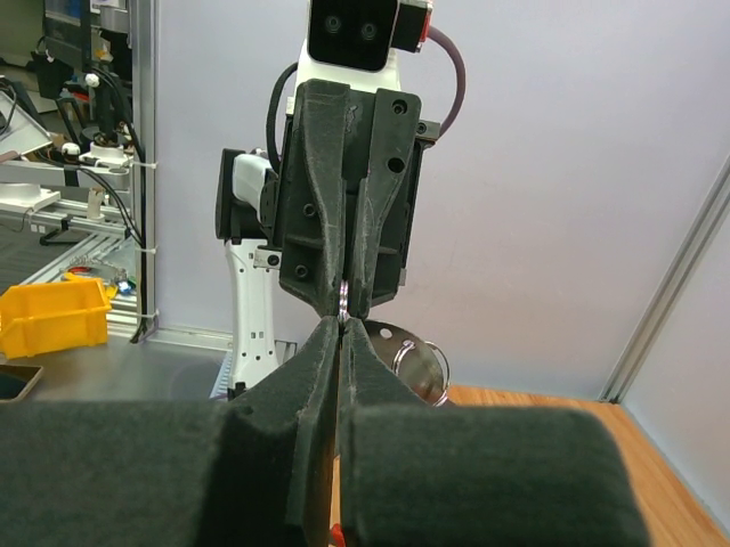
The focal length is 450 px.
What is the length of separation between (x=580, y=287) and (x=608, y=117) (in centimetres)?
32.9

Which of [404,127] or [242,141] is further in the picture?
[242,141]

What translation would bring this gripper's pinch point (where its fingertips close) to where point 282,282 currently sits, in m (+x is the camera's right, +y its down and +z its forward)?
(-0.032, -0.014, 0.065)

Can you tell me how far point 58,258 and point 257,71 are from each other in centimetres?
72.1

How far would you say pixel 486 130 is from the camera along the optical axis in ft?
2.482

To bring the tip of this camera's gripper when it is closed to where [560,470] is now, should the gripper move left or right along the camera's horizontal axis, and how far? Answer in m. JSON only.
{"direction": "right", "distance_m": 0.020}

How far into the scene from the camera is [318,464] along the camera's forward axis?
6.4 cm

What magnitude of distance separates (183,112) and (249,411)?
0.759 m

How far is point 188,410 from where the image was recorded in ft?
0.110

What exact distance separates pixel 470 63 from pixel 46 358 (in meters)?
0.858

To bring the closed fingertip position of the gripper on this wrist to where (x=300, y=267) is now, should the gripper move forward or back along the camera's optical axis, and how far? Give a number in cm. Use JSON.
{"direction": "forward", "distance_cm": 6.4}

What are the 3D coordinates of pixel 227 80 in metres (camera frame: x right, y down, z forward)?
(-0.214, -0.304, 0.705)

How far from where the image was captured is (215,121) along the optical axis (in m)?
0.730

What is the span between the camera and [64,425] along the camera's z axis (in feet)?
0.107

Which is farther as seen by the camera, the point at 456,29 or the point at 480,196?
the point at 480,196

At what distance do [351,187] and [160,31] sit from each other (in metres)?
0.642

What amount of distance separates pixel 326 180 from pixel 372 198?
0.021 m

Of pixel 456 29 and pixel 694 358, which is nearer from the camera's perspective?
pixel 456 29

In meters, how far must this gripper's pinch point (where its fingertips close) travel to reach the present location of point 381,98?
0.117

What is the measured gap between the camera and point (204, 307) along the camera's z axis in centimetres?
87.6

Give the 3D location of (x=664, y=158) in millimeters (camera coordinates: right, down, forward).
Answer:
(544, -201, 788)

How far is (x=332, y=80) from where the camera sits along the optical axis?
0.742 feet

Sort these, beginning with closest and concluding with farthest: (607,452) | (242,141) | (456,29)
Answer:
(607,452)
(456,29)
(242,141)

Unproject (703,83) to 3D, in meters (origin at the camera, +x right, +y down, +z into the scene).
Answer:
(0.571, -0.313, 0.735)

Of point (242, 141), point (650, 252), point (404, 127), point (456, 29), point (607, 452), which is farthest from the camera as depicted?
point (650, 252)

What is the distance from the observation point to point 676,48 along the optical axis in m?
0.710

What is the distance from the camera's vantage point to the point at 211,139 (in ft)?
2.435
